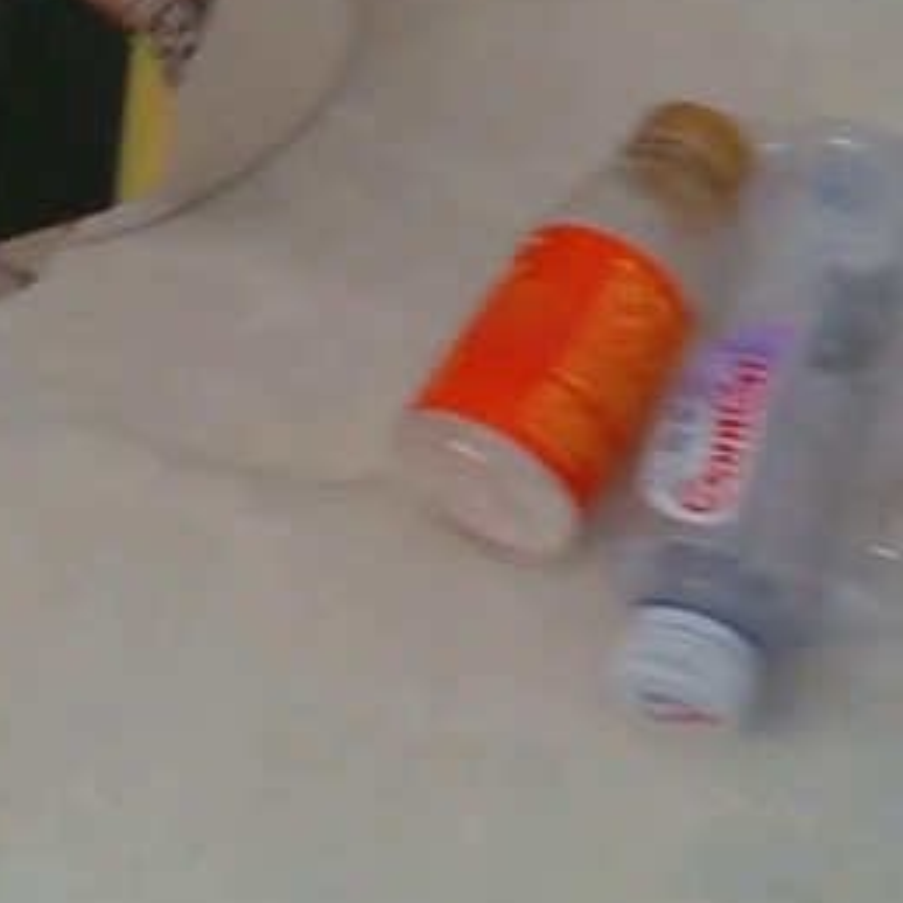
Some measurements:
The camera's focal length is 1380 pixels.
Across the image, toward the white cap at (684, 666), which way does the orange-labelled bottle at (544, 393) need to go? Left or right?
Right
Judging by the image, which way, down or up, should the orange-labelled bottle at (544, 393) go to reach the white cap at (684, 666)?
Down
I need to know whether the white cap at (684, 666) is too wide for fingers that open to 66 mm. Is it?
No
